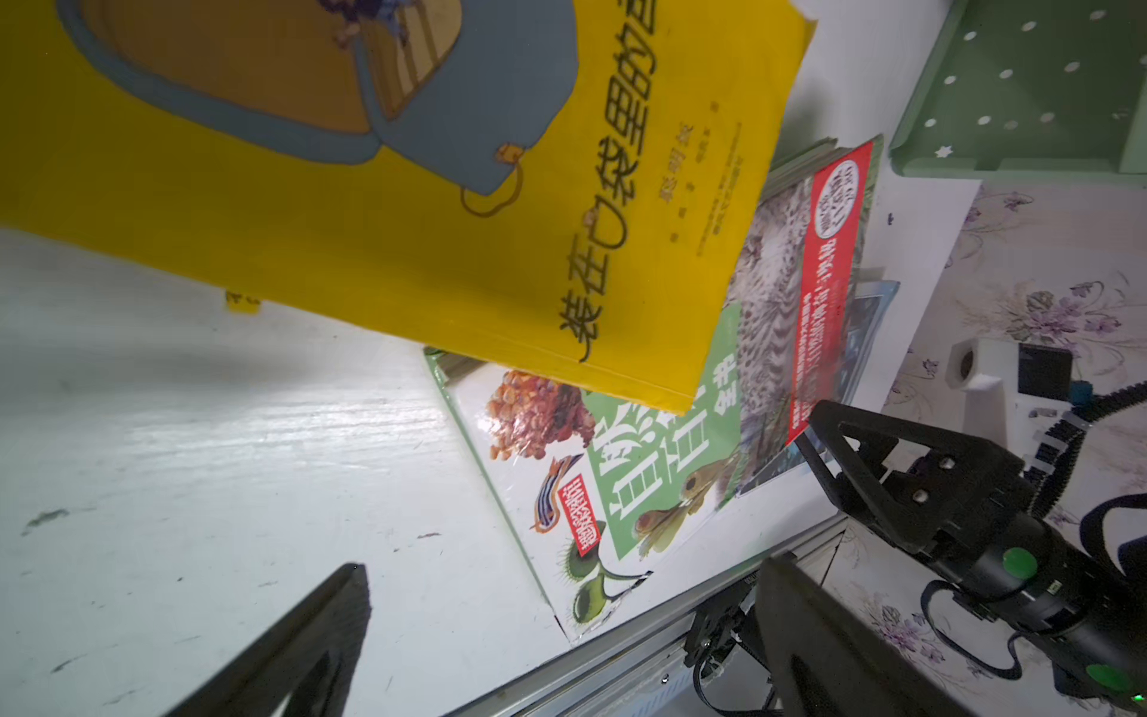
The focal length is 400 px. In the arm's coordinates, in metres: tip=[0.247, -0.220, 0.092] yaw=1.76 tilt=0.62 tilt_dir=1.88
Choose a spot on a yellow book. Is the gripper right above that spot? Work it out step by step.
Yellow book: pixel (480, 177)
Where the gripper would land: (443, 417)
Offset right in the image ≈ 0.010 m
Offset up in the image ≈ 0.082 m
Image right, in the arm's axes = (cos(yaw), sin(yaw)) = (cos(1.76), sin(1.76)) = (-0.188, 0.982)
Image up, in the arm's axes = (-sin(yaw), cos(yaw)) = (-0.982, -0.188)
Move = offset right * image right + offset up * image up = 0.010 * (-0.188, 0.982) + 0.082 * (-0.982, -0.188) = (-0.082, -0.006) m
Goal = tip + move = (0.247, -0.220) + (-0.082, -0.006) = (0.165, -0.226) m
Distance to move = sqrt((-0.082)^2 + (-0.006)^2) = 0.082 m
Lined up (within 0.02 m)? 0.082 >= 0.02, so no
